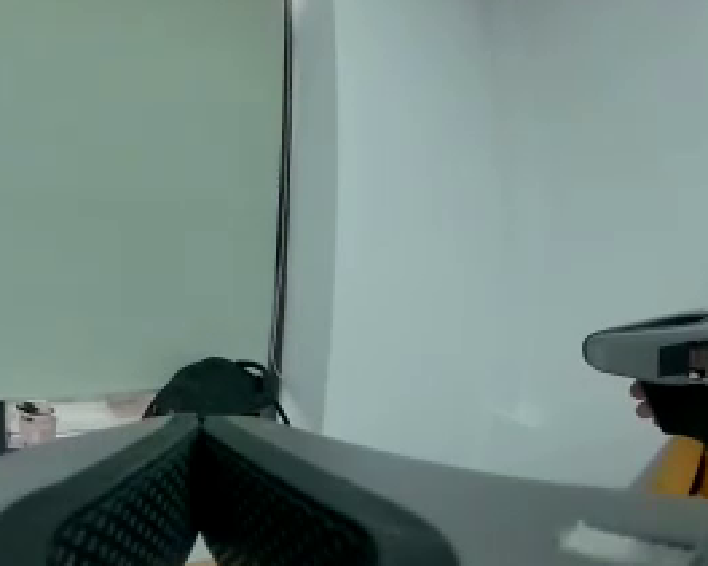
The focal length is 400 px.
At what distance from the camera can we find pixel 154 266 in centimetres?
104.2

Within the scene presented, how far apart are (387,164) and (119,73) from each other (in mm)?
871

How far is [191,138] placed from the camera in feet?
3.520

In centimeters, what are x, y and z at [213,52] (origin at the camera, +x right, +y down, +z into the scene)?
(-39.4, -72.0, 108.6)

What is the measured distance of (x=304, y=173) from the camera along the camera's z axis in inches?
50.87

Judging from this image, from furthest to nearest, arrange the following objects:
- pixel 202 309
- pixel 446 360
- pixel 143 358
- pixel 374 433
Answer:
pixel 446 360
pixel 374 433
pixel 202 309
pixel 143 358

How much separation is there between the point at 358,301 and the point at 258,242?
1.185 ft

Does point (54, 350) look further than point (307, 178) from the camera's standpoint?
No

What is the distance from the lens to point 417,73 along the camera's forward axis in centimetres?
140.7

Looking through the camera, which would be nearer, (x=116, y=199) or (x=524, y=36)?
(x=116, y=199)

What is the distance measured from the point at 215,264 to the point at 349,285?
0.407 metres

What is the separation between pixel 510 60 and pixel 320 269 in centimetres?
137.2

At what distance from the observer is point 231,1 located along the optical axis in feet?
3.638

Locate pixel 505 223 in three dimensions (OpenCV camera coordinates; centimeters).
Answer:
(67.4, -24.4, 187.8)

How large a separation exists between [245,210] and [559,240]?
129.5 centimetres

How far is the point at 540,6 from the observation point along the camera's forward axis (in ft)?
5.432

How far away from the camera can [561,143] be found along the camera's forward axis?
170.1cm

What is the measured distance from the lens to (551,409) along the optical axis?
1785 mm

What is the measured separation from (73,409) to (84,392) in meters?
0.287

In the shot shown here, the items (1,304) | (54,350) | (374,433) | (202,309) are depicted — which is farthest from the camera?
(374,433)

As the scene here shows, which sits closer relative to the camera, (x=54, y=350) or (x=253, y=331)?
(x=54, y=350)

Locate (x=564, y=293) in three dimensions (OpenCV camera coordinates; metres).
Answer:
(0.867, 0.058, 1.748)

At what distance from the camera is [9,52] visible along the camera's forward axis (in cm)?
66.4
